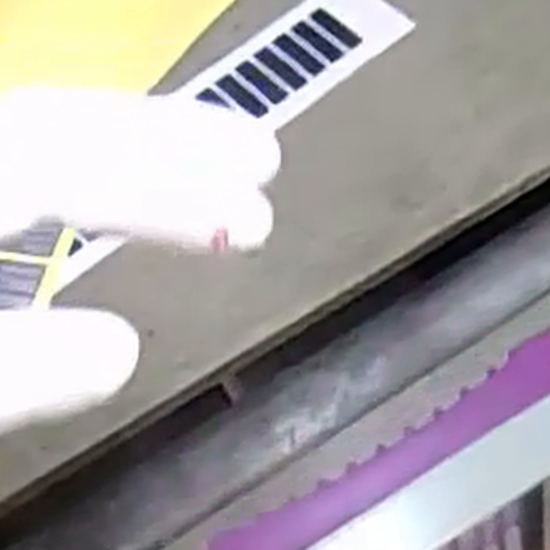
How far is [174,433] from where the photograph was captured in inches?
18.44

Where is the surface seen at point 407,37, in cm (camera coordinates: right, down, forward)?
(5.5, -10.0, 53.6)

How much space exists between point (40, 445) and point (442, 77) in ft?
0.695

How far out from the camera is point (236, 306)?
1.549 ft

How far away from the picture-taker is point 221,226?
28.7cm

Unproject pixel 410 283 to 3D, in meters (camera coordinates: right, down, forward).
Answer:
(0.051, 0.003, 0.488)

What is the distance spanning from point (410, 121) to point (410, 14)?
6.0 centimetres

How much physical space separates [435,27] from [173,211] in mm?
284

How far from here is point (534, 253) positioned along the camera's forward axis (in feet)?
1.608

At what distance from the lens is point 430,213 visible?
1.587ft

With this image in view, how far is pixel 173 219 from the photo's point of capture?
0.932 ft

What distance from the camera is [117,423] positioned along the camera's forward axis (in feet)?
1.505

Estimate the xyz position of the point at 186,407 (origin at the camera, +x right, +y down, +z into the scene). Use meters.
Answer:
(-0.030, 0.046, 0.467)

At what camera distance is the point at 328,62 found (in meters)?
0.543

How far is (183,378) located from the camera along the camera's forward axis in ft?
1.512
